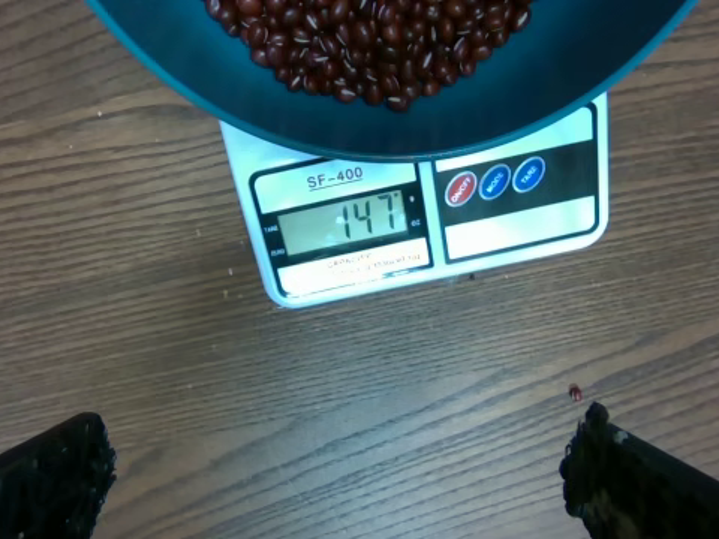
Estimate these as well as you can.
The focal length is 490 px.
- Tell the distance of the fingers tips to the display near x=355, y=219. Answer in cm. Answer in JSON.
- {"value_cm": 12.3}
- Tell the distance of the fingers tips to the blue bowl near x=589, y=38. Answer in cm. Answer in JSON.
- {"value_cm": 12.8}
